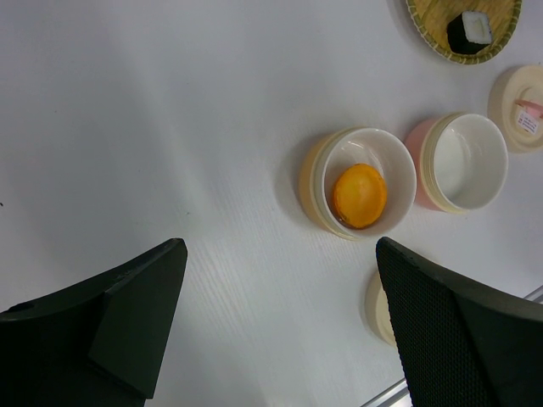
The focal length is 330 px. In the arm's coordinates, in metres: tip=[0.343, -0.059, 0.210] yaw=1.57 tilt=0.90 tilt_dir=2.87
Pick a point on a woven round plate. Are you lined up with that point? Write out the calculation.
Woven round plate: at (430, 14)
Where the gripper would land if lowered straight down: (220, 220)
Error right in the picture ≈ 0.244 m
Error up in the picture ≈ 0.236 m
Picture right, in the arm's axes = (cos(yaw), sin(yaw)) = (cos(1.57), sin(1.57)) = (0.001, 1.000)
Picture up, in the arm's axes = (-sin(yaw), cos(yaw)) = (-1.000, 0.001)
Move = error right × picture right + error up × picture up = 0.244 × (0.001, 1.000) + 0.236 × (-1.000, 0.001) = (-0.236, 0.244) m
Goal = tip + move = (0.343, -0.059) + (-0.236, 0.244) = (0.107, 0.185) m
Length of the move = √((-0.236)² + 0.244²) = 0.339 m
Lined up (within 0.02 m)? 0.339 ≥ 0.02, so no
